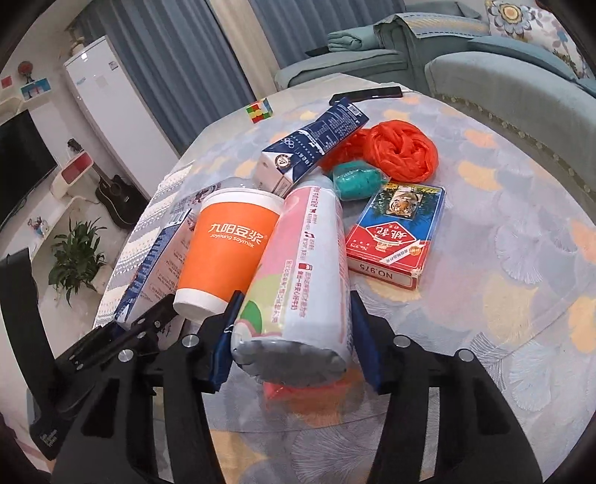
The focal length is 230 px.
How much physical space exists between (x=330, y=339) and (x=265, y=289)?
3.4cm

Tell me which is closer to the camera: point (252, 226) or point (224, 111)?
point (252, 226)

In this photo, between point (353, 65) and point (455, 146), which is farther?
point (353, 65)

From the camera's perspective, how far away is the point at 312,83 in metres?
0.79

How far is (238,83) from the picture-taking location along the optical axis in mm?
1677

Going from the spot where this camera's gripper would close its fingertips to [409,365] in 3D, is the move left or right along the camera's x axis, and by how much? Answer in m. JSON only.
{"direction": "right", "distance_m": 0.036}

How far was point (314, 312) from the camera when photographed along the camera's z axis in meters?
0.09

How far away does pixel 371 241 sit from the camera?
6.01 inches

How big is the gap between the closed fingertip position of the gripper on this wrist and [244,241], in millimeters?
59

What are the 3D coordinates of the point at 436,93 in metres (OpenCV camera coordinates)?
(0.702, -0.749, 0.819)

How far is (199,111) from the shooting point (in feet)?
5.85

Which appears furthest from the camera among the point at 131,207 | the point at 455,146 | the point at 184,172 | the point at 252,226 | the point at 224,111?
the point at 224,111

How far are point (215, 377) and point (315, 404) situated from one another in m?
0.08

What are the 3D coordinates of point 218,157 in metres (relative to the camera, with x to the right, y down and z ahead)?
(-0.170, -0.182, 0.451)

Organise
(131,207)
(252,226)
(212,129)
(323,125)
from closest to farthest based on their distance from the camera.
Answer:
(252,226) < (323,125) < (212,129) < (131,207)

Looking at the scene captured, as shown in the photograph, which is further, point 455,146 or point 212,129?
point 212,129

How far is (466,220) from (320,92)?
0.64 metres

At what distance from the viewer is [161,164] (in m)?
1.68

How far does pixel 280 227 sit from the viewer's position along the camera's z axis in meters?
0.14

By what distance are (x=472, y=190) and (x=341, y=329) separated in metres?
0.19

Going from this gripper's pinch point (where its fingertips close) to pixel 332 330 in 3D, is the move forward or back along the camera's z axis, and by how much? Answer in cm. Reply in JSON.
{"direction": "back", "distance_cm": 4.7}

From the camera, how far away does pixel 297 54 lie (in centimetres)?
157.3

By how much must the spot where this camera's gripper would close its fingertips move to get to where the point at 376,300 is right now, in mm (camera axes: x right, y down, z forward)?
(51, 2, 13)

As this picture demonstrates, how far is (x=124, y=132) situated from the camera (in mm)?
1318

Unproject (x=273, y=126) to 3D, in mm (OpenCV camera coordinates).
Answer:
(-50, -247, 448)

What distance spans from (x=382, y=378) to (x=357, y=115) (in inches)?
9.25

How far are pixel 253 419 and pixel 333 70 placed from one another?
1.29 meters
